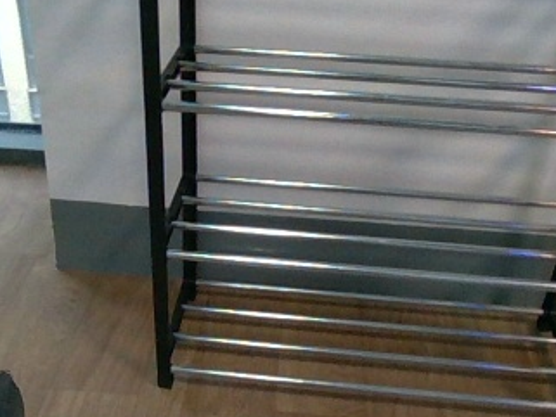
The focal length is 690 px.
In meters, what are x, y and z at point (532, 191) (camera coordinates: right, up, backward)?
(0.306, 0.020, -0.857)

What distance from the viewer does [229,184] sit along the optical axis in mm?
870

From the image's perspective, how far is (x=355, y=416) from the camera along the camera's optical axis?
2.534ft

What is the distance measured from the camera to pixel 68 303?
3.014 feet

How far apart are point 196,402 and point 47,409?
0.17m

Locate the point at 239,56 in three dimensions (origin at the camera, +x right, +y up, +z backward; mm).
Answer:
(-43, 166, -768)

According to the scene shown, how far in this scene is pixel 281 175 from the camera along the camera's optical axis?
2.840 feet

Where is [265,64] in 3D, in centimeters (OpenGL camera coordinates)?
(-1.4, 15.8, -77.4)

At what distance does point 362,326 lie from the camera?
0.88 meters

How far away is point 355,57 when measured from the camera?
75.7cm

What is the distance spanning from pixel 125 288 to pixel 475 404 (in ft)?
1.59

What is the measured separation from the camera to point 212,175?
860 mm

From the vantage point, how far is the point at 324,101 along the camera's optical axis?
78.5 centimetres

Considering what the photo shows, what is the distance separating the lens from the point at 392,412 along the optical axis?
2.562ft

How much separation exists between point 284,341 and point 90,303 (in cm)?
27.0

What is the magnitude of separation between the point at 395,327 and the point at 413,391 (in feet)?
0.36

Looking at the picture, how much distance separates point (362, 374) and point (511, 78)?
374 mm
